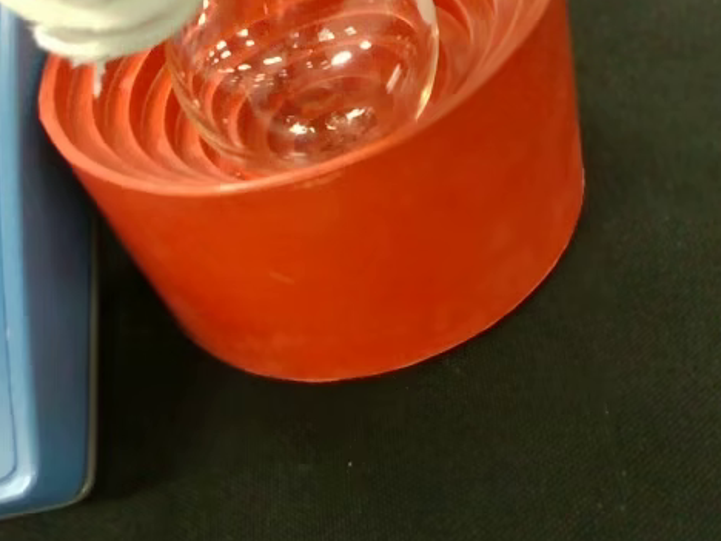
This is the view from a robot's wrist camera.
Operator: the depth at the red ribbed stand at (350, 252)? [inches]
Robot: Approx. 5.8 in.
Operator: How far away from the viewer does the spot at (643, 153) sit? [inches]
Robot: Approx. 7.4 in.
Operator: How far away from the viewer does the spot at (176, 299) sit? [inches]
Robot: Approx. 6.7 in.
Operator: The spot at (311, 96) is how far from the camera? [inches]
Robot: Approx. 6.7 in.
Operator: Where along the depth axis is the spot at (268, 458), counting from the camera? [inches]
Robot: Approx. 6.6 in.
Operator: Find the depth of the spot at (510, 80). [inches]
Robot: Approx. 5.6 in.
Operator: Estimate depth: the spot at (259, 268). [inches]
Robot: Approx. 5.9 in.
Operator: Can you estimate how far the spot at (259, 268) is from the red ribbed stand at (350, 252)? [inches]
Robot: Approx. 0.6 in.
